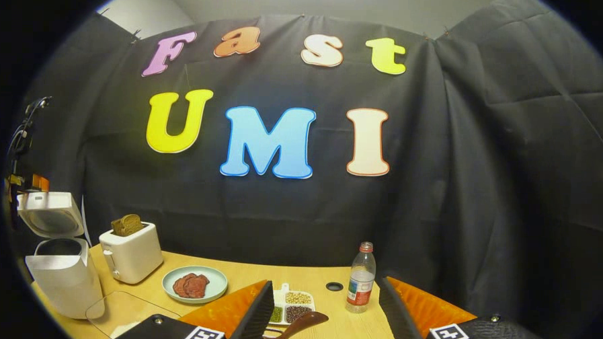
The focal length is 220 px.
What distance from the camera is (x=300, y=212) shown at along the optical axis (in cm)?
79.0

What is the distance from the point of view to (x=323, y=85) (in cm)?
84.6

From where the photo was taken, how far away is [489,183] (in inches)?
19.71

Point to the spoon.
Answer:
(286, 334)

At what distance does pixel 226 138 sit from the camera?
82.1 centimetres

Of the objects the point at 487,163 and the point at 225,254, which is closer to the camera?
the point at 487,163

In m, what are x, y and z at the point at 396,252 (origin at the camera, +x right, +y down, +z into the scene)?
(0.362, 0.356, 0.707)

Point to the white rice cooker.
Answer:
(64, 275)

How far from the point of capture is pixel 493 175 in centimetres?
49.5

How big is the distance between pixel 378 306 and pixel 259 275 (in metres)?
0.39

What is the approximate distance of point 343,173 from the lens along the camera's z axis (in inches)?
31.52

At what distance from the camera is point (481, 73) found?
52.8 centimetres

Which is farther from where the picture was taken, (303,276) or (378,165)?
(378,165)

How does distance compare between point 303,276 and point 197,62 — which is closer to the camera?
point 303,276

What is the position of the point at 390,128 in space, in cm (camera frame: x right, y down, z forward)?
(35.6, -19.9, 81.3)

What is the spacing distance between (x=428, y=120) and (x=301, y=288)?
86.3 centimetres

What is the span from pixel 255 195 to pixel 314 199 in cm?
22.7

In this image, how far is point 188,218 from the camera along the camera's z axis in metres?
0.79

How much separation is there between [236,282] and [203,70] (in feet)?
3.30
